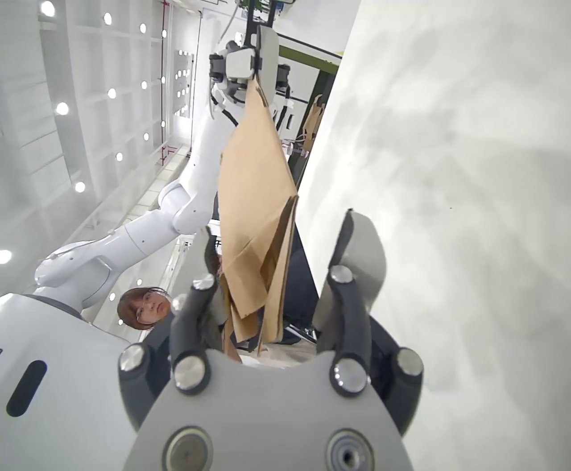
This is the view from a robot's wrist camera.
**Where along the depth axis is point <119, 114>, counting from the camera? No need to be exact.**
Point <119, 114> sits about 485 centimetres away.

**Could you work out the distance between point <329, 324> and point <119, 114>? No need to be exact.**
About 662 centimetres apart.

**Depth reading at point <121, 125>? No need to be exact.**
Its depth is about 498 centimetres.

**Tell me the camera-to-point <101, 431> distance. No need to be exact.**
Estimated at 25 centimetres.

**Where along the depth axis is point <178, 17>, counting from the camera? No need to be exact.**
Roughly 523 centimetres.

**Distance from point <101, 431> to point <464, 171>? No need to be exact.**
~55 centimetres

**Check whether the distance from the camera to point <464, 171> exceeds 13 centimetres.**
Yes

